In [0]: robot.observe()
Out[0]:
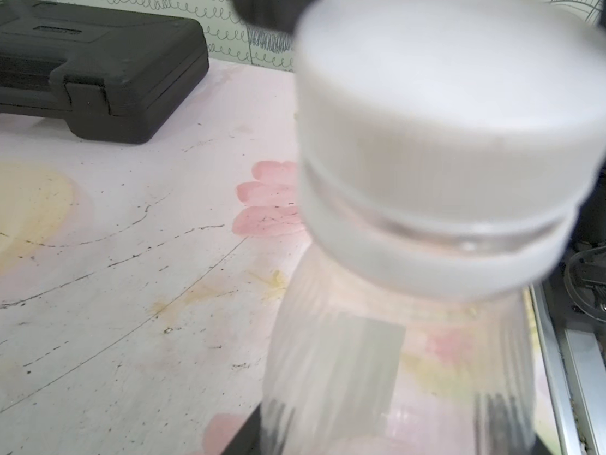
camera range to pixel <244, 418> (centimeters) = 21.9
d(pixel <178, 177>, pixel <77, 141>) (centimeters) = 12.0
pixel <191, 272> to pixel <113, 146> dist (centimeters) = 18.8
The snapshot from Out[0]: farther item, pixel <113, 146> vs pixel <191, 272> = pixel <113, 146>
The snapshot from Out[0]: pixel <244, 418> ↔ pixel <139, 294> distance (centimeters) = 11.6
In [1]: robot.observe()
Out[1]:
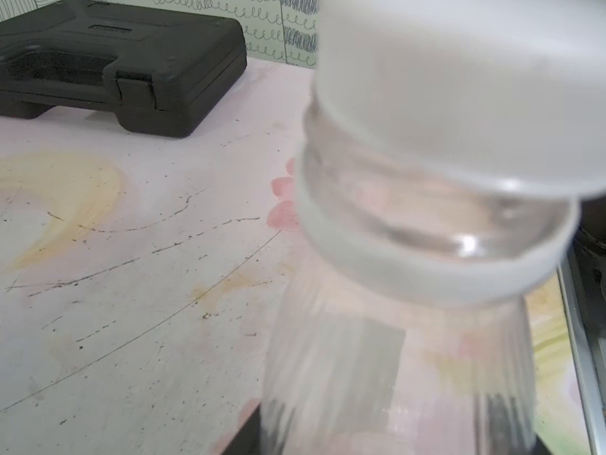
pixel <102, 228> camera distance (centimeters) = 33.4
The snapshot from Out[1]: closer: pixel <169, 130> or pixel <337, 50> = pixel <337, 50>
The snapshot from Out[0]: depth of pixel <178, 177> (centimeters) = 37.2
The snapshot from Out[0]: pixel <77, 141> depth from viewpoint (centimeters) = 41.7
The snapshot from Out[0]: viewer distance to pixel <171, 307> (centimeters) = 27.4
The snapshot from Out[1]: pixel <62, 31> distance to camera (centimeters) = 45.3
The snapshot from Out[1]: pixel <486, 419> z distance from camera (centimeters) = 4.4
